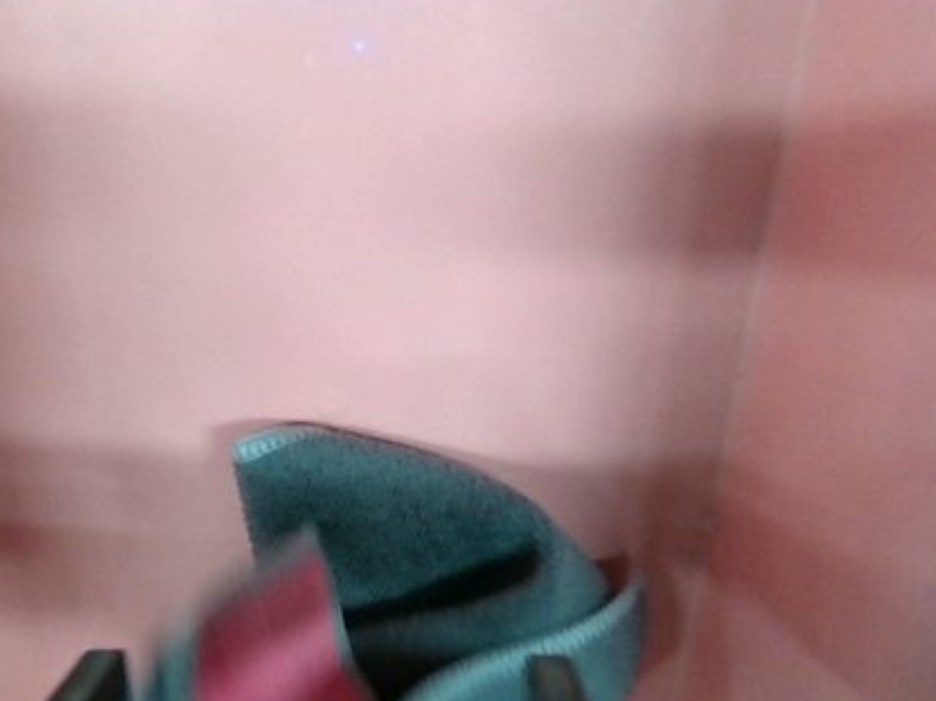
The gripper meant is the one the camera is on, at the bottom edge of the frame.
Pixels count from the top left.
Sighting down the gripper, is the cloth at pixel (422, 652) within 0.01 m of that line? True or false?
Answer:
false
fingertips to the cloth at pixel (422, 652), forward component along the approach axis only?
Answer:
approximately 0.044 m
